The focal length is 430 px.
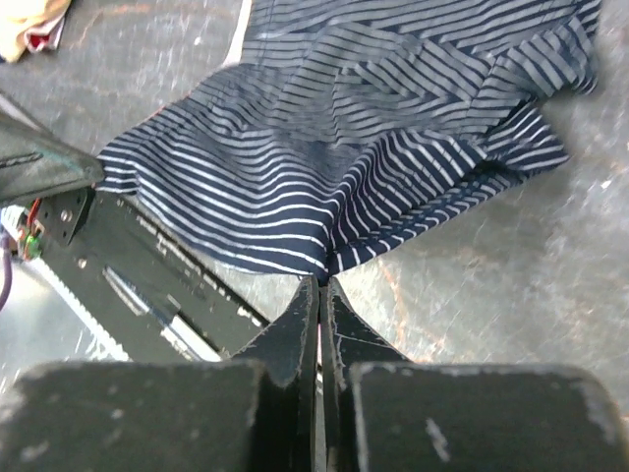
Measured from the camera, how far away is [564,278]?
9.21 inches

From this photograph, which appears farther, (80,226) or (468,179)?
(80,226)

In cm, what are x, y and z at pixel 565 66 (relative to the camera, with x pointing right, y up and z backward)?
(13.3, 9.0, -22.1)

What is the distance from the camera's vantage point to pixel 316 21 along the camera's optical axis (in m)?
0.307

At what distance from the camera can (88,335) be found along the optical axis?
424 mm

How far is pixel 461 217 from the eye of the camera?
26.3cm

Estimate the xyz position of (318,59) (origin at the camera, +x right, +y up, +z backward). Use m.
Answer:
(0.003, 0.123, -0.297)

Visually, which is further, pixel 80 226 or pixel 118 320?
pixel 80 226

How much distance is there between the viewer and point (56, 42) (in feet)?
1.556

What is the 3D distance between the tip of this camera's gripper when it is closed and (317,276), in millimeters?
4

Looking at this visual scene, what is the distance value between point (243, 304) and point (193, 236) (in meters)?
0.145

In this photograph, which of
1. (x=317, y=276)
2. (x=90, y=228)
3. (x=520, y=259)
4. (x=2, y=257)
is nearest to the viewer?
(x=317, y=276)

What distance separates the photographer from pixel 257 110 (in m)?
0.304

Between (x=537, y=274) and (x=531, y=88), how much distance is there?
0.105 m

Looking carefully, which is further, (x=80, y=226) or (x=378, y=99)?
(x=80, y=226)

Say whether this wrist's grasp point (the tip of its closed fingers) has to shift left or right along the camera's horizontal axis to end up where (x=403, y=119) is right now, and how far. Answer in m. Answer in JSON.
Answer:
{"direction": "right", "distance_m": 0.052}

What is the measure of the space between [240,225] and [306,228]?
0.039 meters

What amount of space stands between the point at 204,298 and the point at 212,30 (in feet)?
0.754

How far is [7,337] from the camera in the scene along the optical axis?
0.498 metres

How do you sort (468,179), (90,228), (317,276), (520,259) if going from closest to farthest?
(317,276)
(468,179)
(520,259)
(90,228)

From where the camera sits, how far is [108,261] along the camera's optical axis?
0.418 metres

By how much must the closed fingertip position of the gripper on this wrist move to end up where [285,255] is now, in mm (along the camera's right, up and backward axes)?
(-14, 10, -22)

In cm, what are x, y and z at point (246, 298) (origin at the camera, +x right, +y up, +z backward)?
(-5.4, -5.0, -34.0)

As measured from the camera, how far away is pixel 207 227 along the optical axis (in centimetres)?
20.3

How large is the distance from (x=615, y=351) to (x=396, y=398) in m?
0.249

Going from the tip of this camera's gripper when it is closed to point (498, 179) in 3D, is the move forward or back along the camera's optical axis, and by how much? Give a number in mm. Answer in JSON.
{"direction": "forward", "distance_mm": 73}

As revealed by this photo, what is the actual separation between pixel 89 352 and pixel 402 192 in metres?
0.367
